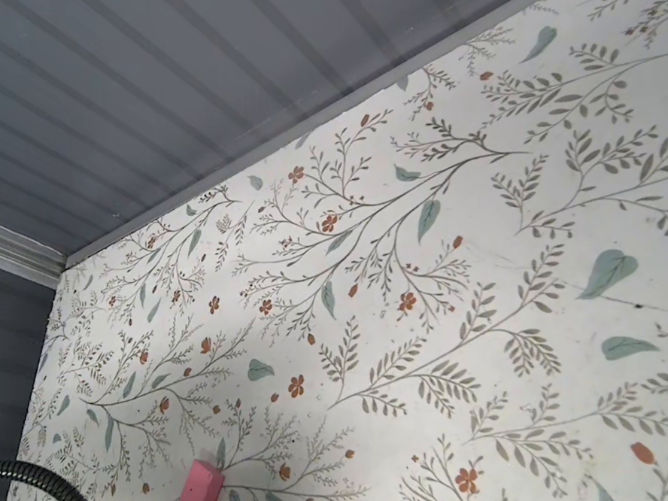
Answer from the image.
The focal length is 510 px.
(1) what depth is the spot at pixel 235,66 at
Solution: 0.489 m
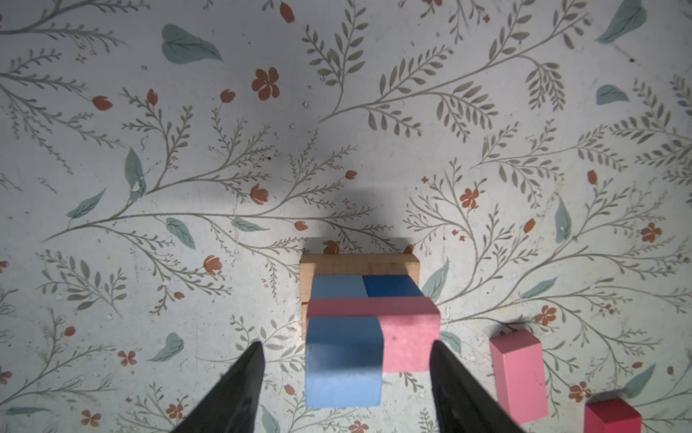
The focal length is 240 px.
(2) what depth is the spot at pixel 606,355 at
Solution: 0.192 m
